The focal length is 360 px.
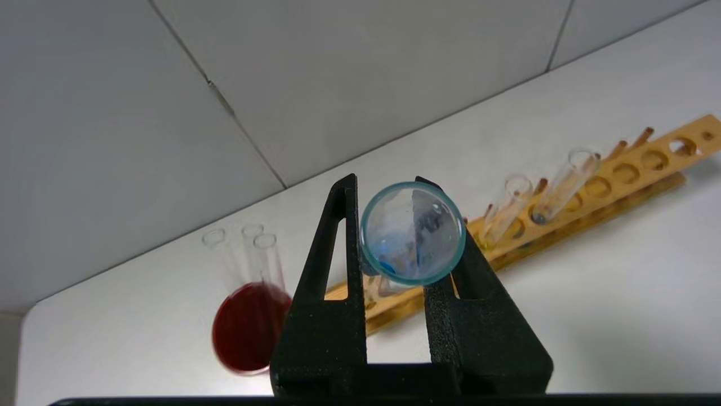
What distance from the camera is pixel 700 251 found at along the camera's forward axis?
37.1 centimetres

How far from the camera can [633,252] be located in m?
0.382

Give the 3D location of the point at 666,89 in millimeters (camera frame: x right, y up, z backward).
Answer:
(398, 142, -462)

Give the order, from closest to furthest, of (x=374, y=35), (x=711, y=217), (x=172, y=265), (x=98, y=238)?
1. (x=374, y=35)
2. (x=711, y=217)
3. (x=98, y=238)
4. (x=172, y=265)

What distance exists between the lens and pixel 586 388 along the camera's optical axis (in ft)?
1.102

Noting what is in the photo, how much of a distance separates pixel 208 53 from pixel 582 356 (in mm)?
442

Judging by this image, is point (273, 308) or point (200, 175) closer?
point (273, 308)

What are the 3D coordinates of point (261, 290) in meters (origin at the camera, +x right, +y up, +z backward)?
(-0.094, -0.088, -0.355)

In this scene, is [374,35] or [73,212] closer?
[374,35]

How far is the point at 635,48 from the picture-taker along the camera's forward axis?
49.9 cm

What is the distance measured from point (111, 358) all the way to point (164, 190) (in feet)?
0.725

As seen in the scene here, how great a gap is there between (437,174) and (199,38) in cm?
30.5

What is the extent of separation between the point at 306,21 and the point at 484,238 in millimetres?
249

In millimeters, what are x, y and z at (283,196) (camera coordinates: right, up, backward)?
(-100, 5, -496)

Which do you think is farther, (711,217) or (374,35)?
(711,217)

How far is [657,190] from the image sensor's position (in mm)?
395

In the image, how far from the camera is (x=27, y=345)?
1.549 ft

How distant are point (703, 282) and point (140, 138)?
1.872 feet

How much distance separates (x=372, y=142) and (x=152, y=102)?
10.34 inches

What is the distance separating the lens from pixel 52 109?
0.295 metres

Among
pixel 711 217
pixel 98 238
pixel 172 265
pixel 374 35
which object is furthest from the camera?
pixel 172 265

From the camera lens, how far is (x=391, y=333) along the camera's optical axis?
0.390m

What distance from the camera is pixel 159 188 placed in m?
0.411
